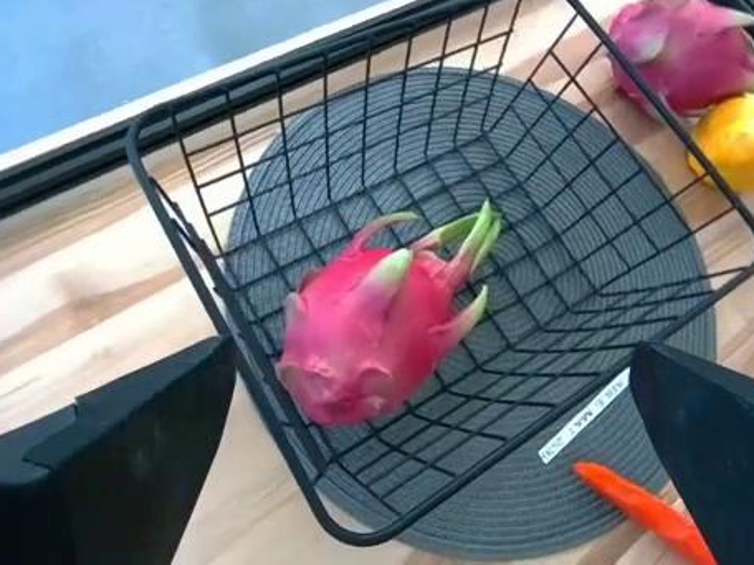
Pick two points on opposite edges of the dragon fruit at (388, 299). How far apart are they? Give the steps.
Real size ≈ 8.4 cm
Edge pixels: (345, 249), (440, 359)
Apparent size = √((440 − 345)² + (359 − 249)²) = 145 px
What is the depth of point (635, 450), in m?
0.374
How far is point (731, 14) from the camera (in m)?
0.418
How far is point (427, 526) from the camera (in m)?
0.333
